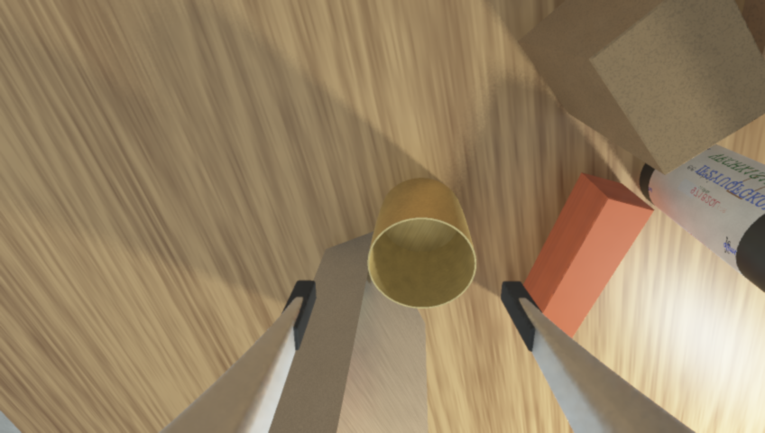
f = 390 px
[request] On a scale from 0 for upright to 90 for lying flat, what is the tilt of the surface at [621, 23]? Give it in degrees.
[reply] 0 deg
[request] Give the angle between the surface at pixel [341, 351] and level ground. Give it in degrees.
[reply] 90 deg
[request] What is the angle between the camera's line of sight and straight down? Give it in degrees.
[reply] 27 deg
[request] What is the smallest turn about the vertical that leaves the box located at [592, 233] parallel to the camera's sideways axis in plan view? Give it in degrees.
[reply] 76 deg
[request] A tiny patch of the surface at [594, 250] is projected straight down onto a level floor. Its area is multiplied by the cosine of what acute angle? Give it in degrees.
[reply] 0 deg
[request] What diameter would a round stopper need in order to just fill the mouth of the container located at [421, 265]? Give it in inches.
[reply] 2.9 inches
